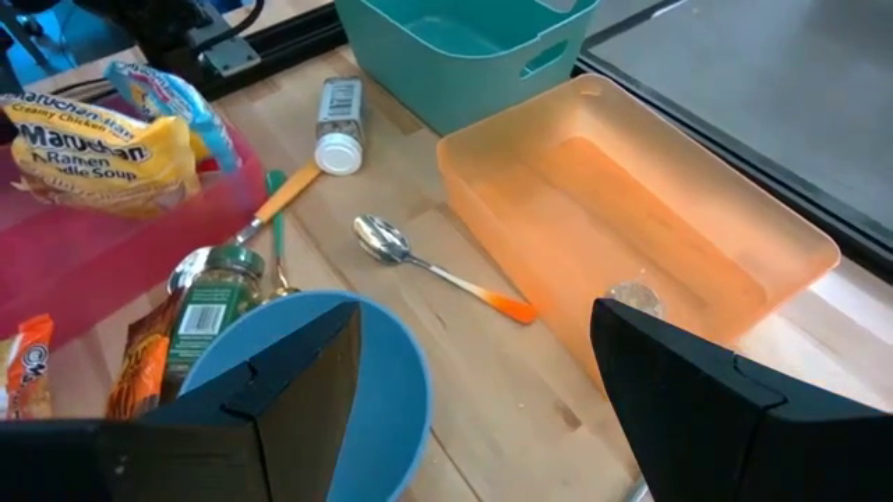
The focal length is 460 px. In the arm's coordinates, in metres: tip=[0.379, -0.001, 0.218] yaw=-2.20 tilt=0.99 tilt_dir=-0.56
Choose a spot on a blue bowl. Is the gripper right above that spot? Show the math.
Blue bowl: pixel (388, 424)
Going straight down, the gripper lands at: (500, 481)
Gap right in the picture ≈ -0.071 m
Gap up in the picture ≈ 0.031 m
Picture right, in the arm's axes = (cos(yaw), sin(yaw)) = (cos(-2.20), sin(-2.20)) = (-0.589, -0.808)
Picture up, in the arm's axes = (-sin(yaw), cos(yaw)) = (0.808, -0.589)
Move = gap right × picture right + gap up × picture up = -0.071 × (-0.589, -0.808) + 0.031 × (0.808, -0.589) = (0.067, 0.039) m
Target = tip + move = (0.379, -0.001) + (0.067, 0.039) = (0.446, 0.038) m
Length of the move = √(0.067² + 0.039²) = 0.078 m
Lined up (within 0.02 m)? 0.078 ≥ 0.02, so no
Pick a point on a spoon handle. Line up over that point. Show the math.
Spoon handle: pixel (516, 308)
Going straight down, the gripper lands at: (500, 481)
Gap right in the picture ≈ 0.022 m
Gap up in the picture ≈ 0.125 m
Picture right, in the arm's axes = (cos(yaw), sin(yaw)) = (cos(-2.20), sin(-2.20)) = (-0.589, -0.808)
Picture up, in the arm's axes = (-sin(yaw), cos(yaw)) = (0.808, -0.589)
Move = gap right × picture right + gap up × picture up = 0.022 × (-0.589, -0.808) + 0.125 × (0.808, -0.589) = (0.088, -0.091) m
Target = tip + move = (0.379, -0.001) + (0.088, -0.091) = (0.467, -0.092) m
Length of the move = √(0.088² + (-0.091)²) = 0.127 m
Already lined up (within 0.02 m)? 0.127 ≥ 0.02, so no
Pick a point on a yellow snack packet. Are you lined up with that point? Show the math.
Yellow snack packet: pixel (106, 162)
Going straight down, the gripper lands at: (500, 481)
Gap right in the picture ≈ -0.276 m
Gap up in the picture ≈ 0.197 m
Picture right, in the arm's axes = (cos(yaw), sin(yaw)) = (cos(-2.20), sin(-2.20)) = (-0.589, -0.808)
Picture up, in the arm's axes = (-sin(yaw), cos(yaw)) = (0.808, -0.589)
Move = gap right × picture right + gap up × picture up = -0.276 × (-0.589, -0.808) + 0.197 × (0.808, -0.589) = (0.322, 0.107) m
Target = tip + move = (0.379, -0.001) + (0.322, 0.107) = (0.701, 0.106) m
Length of the move = √(0.322² + 0.107²) = 0.339 m
Lined up (within 0.02 m)? 0.339 ≥ 0.02, so no
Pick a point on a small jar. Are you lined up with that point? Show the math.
Small jar: pixel (339, 123)
Going straight down, the gripper lands at: (500, 481)
Gap right in the picture ≈ -0.133 m
Gap up in the picture ≈ 0.307 m
Picture right, in the arm's axes = (cos(yaw), sin(yaw)) = (cos(-2.20), sin(-2.20)) = (-0.589, -0.808)
Picture up, in the arm's axes = (-sin(yaw), cos(yaw)) = (0.808, -0.589)
Move = gap right × picture right + gap up × picture up = -0.133 × (-0.589, -0.808) + 0.307 × (0.808, -0.589) = (0.326, -0.073) m
Target = tip + move = (0.379, -0.001) + (0.326, -0.073) = (0.705, -0.074) m
Length of the move = √(0.326² + (-0.073)²) = 0.334 m
Lined up (within 0.02 m)? 0.334 ≥ 0.02, so no
